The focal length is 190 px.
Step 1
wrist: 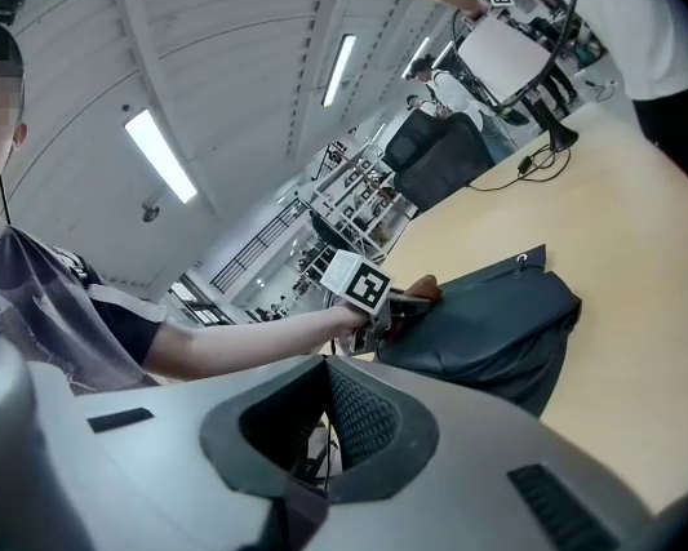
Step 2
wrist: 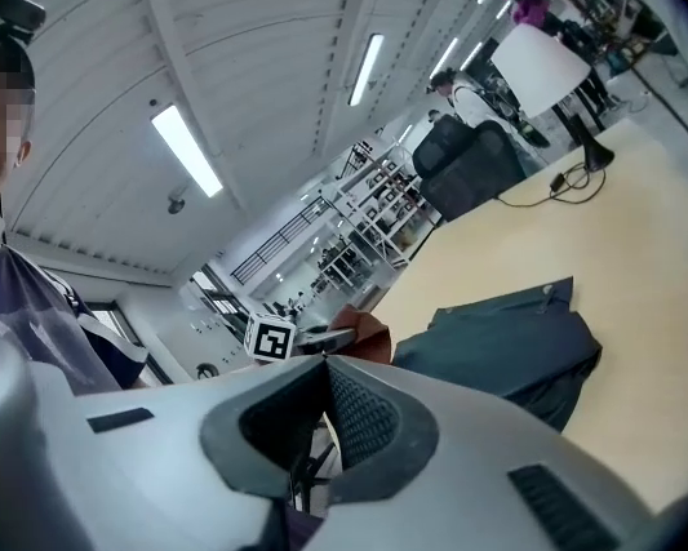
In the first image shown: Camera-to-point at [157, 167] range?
1.04 meters
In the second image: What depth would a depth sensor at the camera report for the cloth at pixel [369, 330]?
0.38 meters
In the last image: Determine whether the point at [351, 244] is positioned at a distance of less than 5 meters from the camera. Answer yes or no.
Yes
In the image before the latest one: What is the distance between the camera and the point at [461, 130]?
0.64 meters
